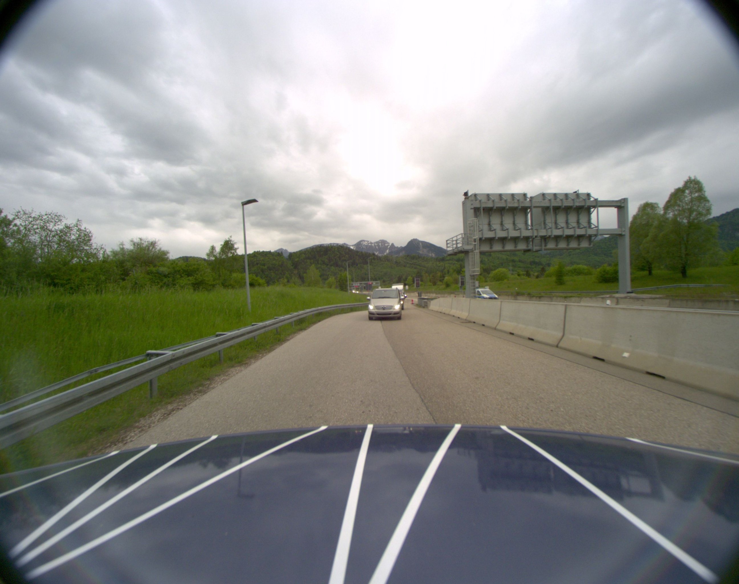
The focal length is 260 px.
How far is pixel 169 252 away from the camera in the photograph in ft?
61.8

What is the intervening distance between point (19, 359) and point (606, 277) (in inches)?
2665

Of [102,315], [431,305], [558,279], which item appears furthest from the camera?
[558,279]

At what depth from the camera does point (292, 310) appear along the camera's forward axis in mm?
18257

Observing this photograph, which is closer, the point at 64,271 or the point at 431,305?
the point at 64,271

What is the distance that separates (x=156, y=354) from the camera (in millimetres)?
5964

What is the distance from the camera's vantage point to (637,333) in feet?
15.9

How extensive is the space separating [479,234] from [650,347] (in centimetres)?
1791

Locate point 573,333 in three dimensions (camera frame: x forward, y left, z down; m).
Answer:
(6.43, -5.01, 0.96)

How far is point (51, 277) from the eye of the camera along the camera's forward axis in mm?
10142

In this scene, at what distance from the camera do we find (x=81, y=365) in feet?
15.8

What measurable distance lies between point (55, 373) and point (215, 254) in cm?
5048

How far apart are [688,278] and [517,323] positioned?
169 feet

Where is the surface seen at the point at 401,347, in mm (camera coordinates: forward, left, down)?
(7817, -921, 1575)

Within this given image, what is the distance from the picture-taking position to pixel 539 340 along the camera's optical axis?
7552 mm

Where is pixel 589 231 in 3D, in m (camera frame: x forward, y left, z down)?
(22.48, -18.95, -5.49)

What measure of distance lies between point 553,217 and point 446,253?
9.32m

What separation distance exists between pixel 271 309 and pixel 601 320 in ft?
49.5

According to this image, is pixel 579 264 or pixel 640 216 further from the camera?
pixel 579 264

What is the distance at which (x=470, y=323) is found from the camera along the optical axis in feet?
42.7

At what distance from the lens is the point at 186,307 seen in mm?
10562

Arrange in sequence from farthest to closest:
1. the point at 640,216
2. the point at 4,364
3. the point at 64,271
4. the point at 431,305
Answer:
1. the point at 640,216
2. the point at 431,305
3. the point at 64,271
4. the point at 4,364

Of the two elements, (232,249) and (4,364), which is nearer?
(4,364)
